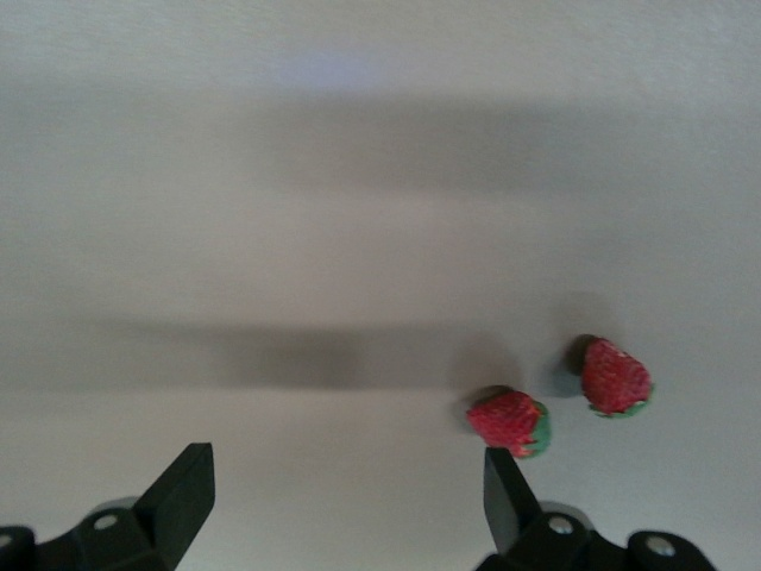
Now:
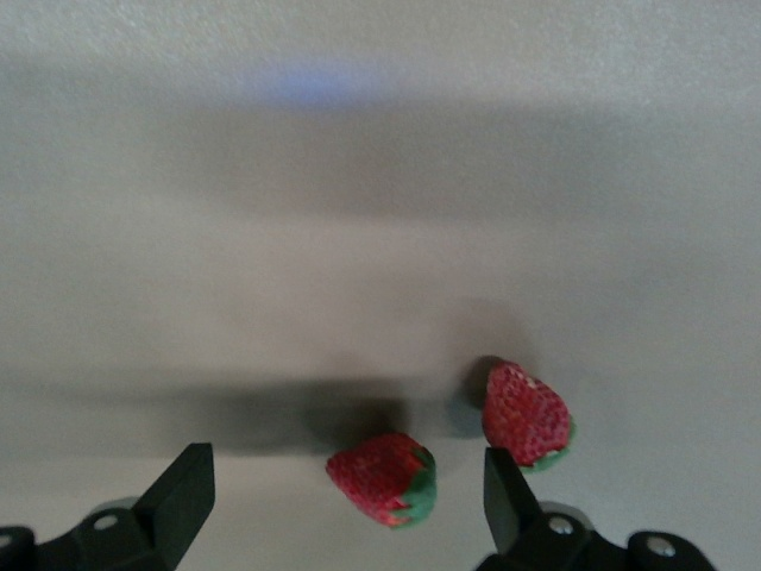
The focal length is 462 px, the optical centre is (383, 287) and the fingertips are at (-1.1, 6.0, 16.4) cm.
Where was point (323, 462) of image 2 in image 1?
[460, 414]
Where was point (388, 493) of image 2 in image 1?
[519, 432]
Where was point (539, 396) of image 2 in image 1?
[628, 363]
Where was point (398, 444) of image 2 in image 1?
[523, 400]
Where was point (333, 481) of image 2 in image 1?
[474, 425]
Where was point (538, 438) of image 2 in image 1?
[629, 392]
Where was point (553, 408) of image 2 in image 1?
[638, 371]
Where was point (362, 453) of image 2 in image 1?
[496, 406]
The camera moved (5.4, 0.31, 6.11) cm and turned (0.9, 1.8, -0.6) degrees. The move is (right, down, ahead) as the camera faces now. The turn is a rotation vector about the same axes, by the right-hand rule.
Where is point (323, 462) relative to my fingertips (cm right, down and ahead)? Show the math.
Match in image 1: (460, 414)
Lens distortion: small
Without the rotation = (460, 414) rotated by (-0.9, -1.8, 0.6) degrees = (444, 422)
Disparity in x = 444 - 323 = 121 px
Pixels from centre = 444 - 383 = 61 px
Depth = (focal length · move right - pixels from centre · move ahead) / disparity = (462 · 5.4 - 61 · 6.11) / 121 = (2494.8 - 372.71) / 121 = 2122.09 / 121 = 17.5 cm
Right of the camera = (x - centre x) · depth / focal length = (323 - 383) · 17.5 / 462 = -2.3 cm
Down from the camera = (y - centre y) · depth / focal length = (462 - 287) · 17.5 / 462 = 6.6 cm
Offset = (right, down, depth) - fingertips = (-2.3, 6.6, 17.5) - (-1.1, 6.0, 16.4) = (-1.2, 0.6, 1.1) cm
If I closed now, would that point be between the fingertips? maybe
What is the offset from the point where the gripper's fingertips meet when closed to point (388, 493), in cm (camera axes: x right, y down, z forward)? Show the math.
Match in image 1: (519, 432)
Lens distortion: small
Without the rotation = (519, 432) rotated by (-0.9, -1.8, 0.6) degrees = (502, 440)
Disparity in x = 502 - 388 = 114 px
Pixels from centre = 502 - 383 = 119 px
Depth = (focal length · move right - pixels from centre · move ahead) / disparity = (462 · 5.4 - 119 · 6.11) / 114 = (2494.8 - 727.09) / 114 = 1767.71 / 114 = 15.5 cm
Right of the camera = (x - centre x) · depth / focal length = (388 - 383) · 15.5 / 462 = 0.2 cm
Down from the camera = (y - centre y) · depth / focal length = (493 - 287) · 15.5 / 462 = 6.9 cm
Offset = (right, down, depth) - fingertips = (0.2, 6.9, 15.5) - (-1.1, 6.0, 16.4) = (1.3, 0.9, -0.9) cm
If I closed now, would that point be between the fingertips? yes
